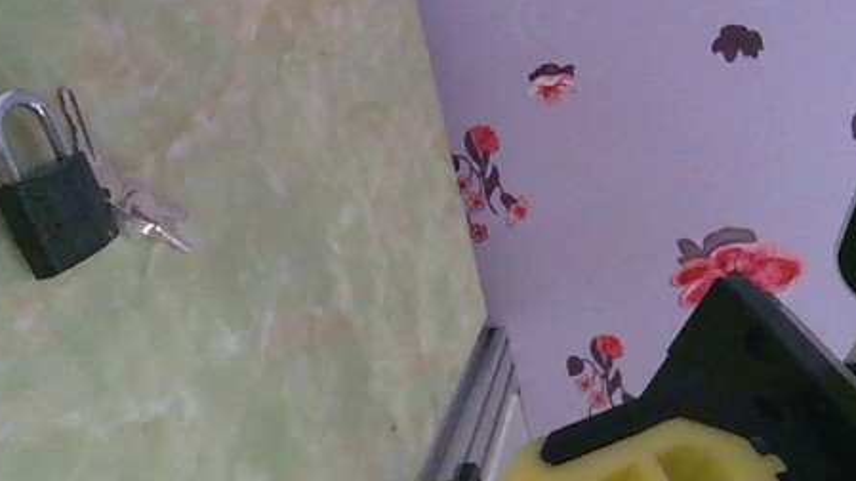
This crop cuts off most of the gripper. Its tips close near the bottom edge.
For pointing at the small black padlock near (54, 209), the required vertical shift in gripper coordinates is down.
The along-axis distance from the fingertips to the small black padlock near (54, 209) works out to 12 cm.
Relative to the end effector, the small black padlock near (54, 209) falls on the left.
